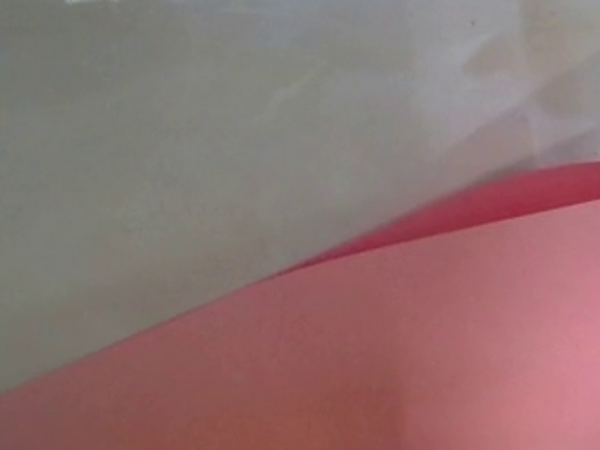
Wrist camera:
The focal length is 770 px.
> What depth would a depth sensor at the camera report for the spot at pixel (68, 311)? Reply in plain English.
In this image, the depth of the spot at pixel (68, 311) is roughly 6.8 cm.
> Can you estimate how far the spot at pixel (564, 66) is from the spot at pixel (276, 357)? Reply in plain English.
A straight line from the spot at pixel (276, 357) to the spot at pixel (564, 66) would be 4.5 cm long.
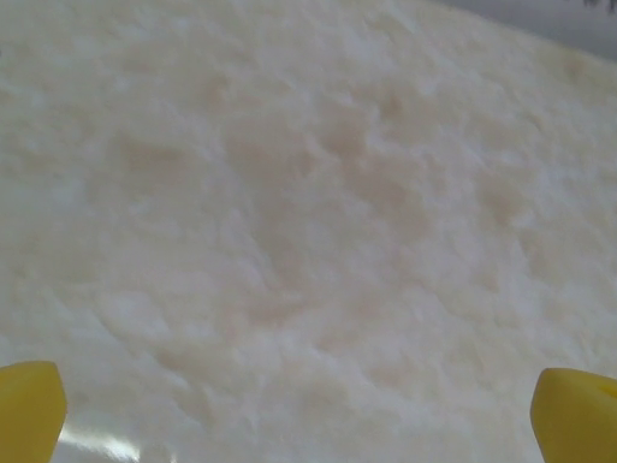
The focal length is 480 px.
> What depth would a depth sensor at the camera report for the spot at pixel (544, 100)? Reply in plain English.
In this image, the depth of the spot at pixel (544, 100) is roughly 43.6 cm.
> Can you estimate how far the spot at pixel (544, 100) is from the spot at pixel (423, 324)? Reply in plain English.
A straight line from the spot at pixel (423, 324) to the spot at pixel (544, 100) would be 25.7 cm long.
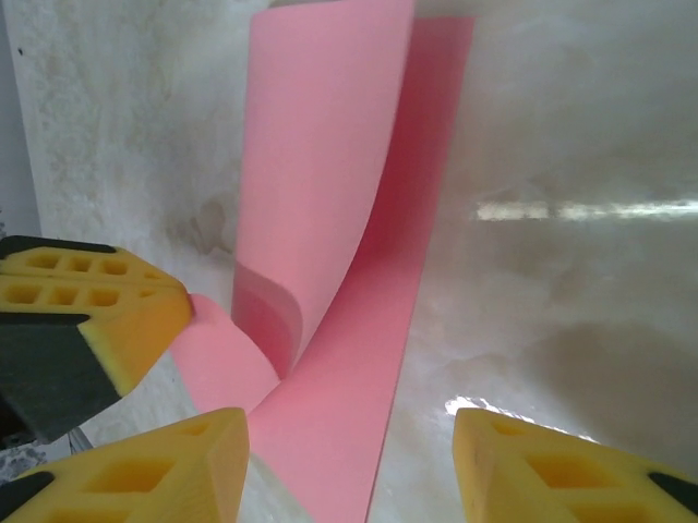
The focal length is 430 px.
> What depth would a depth sensor at the camera report for the spot at pixel (529, 324)? Reply in plain English.
In this image, the depth of the spot at pixel (529, 324) is roughly 10.0 cm.
> Can you estimate how far the spot at pixel (450, 312) is from the spot at pixel (447, 170)? Reply in plain English.
A straight line from the spot at pixel (447, 170) to the spot at pixel (450, 312) would be 3.7 cm long.
